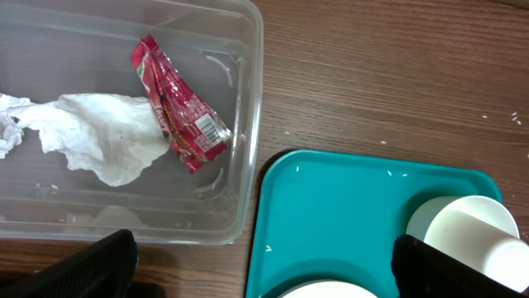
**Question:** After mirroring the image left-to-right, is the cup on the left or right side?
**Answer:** left

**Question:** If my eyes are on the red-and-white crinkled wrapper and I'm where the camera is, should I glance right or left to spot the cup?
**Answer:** right

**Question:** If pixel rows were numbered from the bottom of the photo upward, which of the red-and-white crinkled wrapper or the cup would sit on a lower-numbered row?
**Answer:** the cup

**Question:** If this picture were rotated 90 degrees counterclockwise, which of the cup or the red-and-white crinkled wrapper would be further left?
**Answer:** the red-and-white crinkled wrapper

